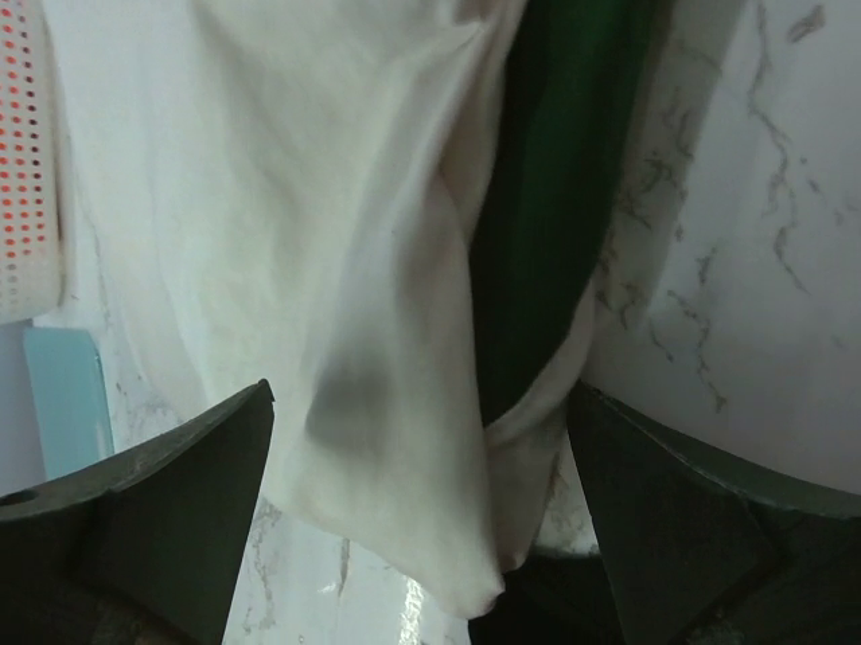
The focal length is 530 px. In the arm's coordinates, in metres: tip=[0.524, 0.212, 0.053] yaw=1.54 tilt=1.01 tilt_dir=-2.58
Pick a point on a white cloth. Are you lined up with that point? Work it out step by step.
White cloth: at (283, 157)
Spot straight below the gripper: (421, 397)
Offset right in the image ~ -0.029 m
Offset up in the image ~ 0.067 m
Image right, in the arm's axes = (cos(yaw), sin(yaw)) = (cos(1.54), sin(1.54)) = (0.031, 1.000)
Image up, in the arm's axes = (-sin(yaw), cos(yaw)) = (-1.000, 0.031)
Move = offset right * image right + offset up * image up = -0.029 * (0.031, 1.000) + 0.067 * (-1.000, 0.031) = (-0.068, -0.027) m
New position = tip + move = (0.524, 0.212) + (-0.068, -0.027) = (0.456, 0.185) m
Length of the move = sqrt((-0.068)**2 + (-0.027)**2) = 0.073 m
Lined up (within 0.02 m)? 0.073 >= 0.02, so no
